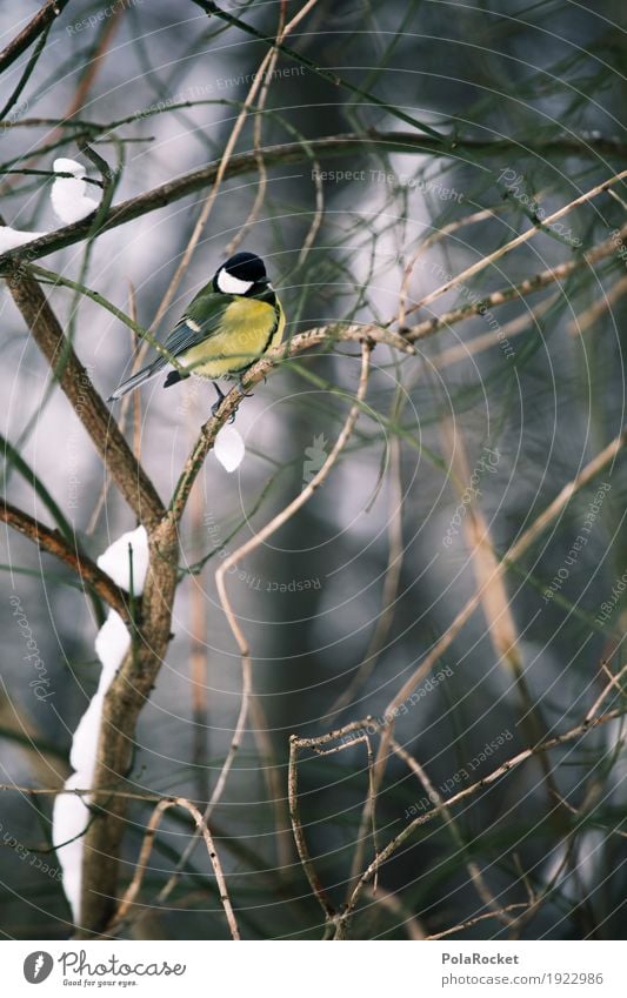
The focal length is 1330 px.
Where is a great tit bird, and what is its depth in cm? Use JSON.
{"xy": [221, 328], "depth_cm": 81.1}
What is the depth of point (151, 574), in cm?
79.7
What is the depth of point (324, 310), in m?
0.90
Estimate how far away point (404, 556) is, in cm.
96.5
